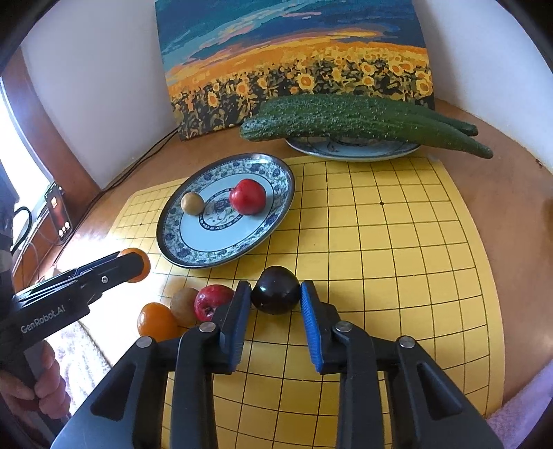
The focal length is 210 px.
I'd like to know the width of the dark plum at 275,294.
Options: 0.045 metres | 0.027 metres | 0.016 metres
0.027 metres
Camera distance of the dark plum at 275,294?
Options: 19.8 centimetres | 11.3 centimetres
11.3 centimetres
